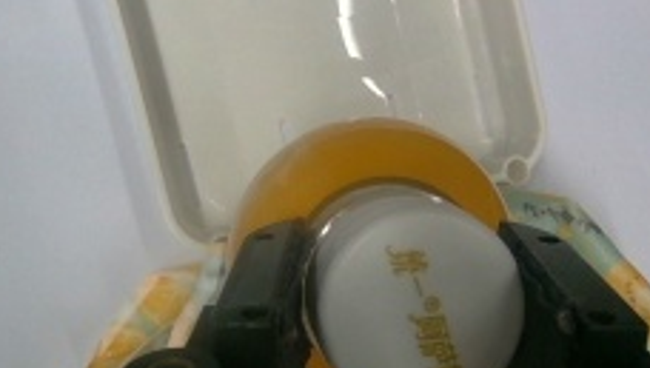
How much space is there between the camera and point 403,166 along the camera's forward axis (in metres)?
0.132

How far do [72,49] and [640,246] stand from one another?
353mm

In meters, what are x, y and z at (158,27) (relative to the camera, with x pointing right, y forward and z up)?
(-0.086, 0.333, 0.081)

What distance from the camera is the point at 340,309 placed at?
3.47 inches

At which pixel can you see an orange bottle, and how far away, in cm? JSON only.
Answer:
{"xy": [414, 312], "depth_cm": 8.8}

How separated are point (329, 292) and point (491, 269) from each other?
0.024 metres

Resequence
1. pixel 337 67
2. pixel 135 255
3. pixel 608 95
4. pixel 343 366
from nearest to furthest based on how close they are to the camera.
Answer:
pixel 343 366, pixel 135 255, pixel 337 67, pixel 608 95

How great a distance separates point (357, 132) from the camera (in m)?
0.135

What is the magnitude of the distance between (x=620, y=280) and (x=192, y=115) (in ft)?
0.770

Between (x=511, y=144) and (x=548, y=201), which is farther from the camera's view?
(x=511, y=144)

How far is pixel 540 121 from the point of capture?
33.7 cm

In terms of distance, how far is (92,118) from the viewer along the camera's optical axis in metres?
0.327

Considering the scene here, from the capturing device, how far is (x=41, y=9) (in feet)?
1.060

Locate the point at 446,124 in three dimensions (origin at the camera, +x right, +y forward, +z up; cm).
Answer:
(7.1, 36.2, 3.4)

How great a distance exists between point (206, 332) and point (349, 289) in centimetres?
2.2

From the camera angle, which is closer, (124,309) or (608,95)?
(124,309)

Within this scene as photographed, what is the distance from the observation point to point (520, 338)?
3.55 inches

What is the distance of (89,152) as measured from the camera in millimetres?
326
